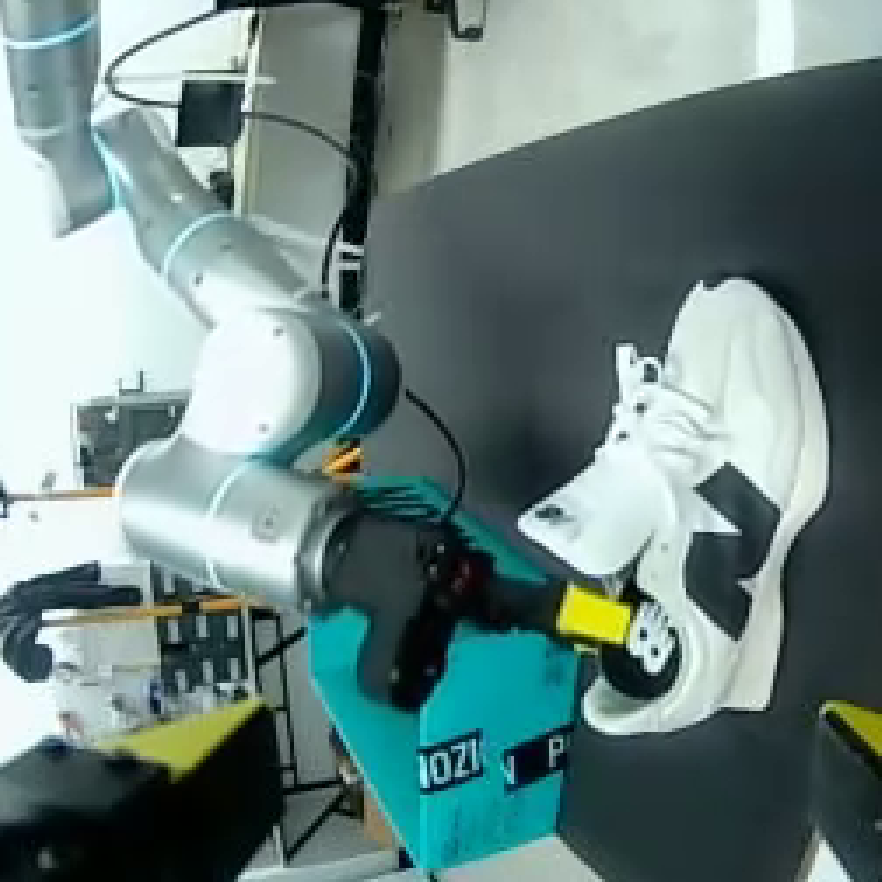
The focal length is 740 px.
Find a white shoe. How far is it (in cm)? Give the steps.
Location: (708, 474)
Edge pixels: (613, 733), (734, 280)
Size in pixels = √((734 − 613)² + (733 − 280)²) = 469 px
Actual size ≈ 28.5 cm
Depth = focal length × actual size / size in pixels = 740 × 28.5 / 469 = 45.0 cm
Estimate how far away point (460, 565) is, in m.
0.426
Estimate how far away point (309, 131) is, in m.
3.139
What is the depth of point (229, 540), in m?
0.450
